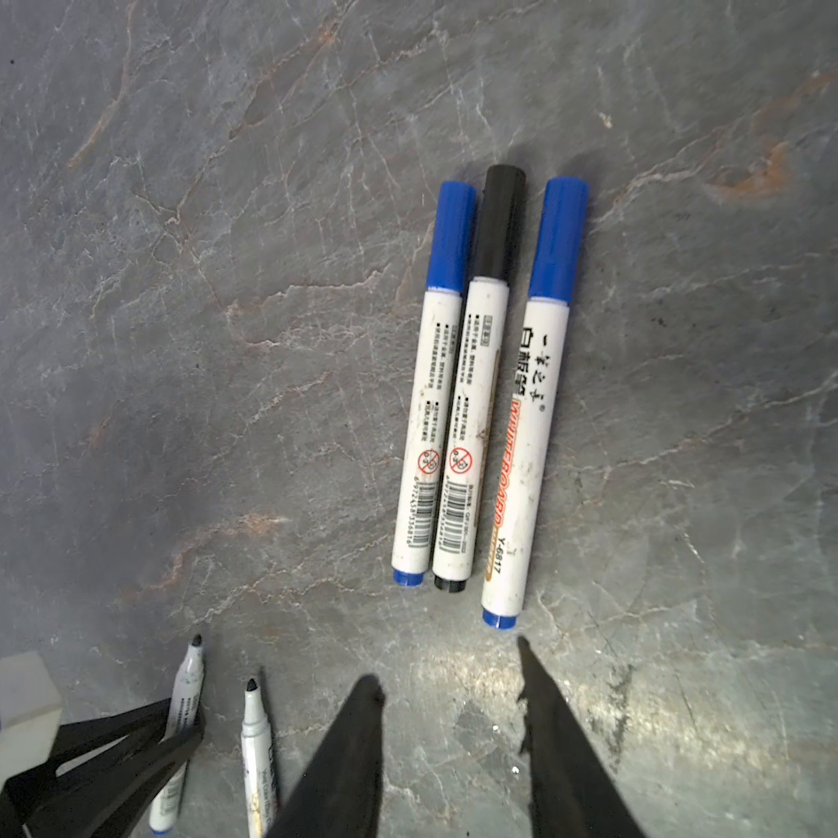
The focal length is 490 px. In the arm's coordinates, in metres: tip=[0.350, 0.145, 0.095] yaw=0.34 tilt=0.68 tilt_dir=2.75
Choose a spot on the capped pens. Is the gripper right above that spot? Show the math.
Capped pens: at (477, 425)
Going straight down, the gripper lands at: (575, 575)
Error right in the image ≈ -0.030 m
Error up in the image ≈ 0.047 m
Image right, in the arm's axes = (cos(yaw), sin(yaw)) = (cos(0.34), sin(0.34)) = (0.943, 0.333)
Image up, in the arm's axes = (-sin(yaw), cos(yaw)) = (-0.333, 0.943)
Move = error right × image right + error up × image up = -0.030 × (0.943, 0.333) + 0.047 × (-0.333, 0.943) = (-0.044, 0.034) m
Goal = tip + move = (0.350, 0.145) + (-0.044, 0.034) = (0.306, 0.179) m
Length of the move = √((-0.044)² + 0.034²) = 0.056 m
Lined up (within 0.02 m)? 0.056 ≥ 0.02, so no
